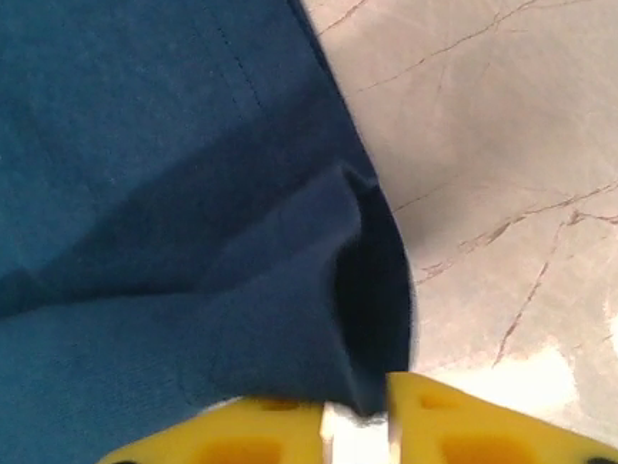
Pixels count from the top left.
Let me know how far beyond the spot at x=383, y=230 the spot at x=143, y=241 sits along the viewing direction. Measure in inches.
1.0
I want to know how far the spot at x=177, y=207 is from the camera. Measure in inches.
6.4
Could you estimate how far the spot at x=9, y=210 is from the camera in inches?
7.0
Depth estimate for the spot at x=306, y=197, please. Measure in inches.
5.7
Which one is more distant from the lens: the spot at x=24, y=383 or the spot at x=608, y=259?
spot at x=24, y=383
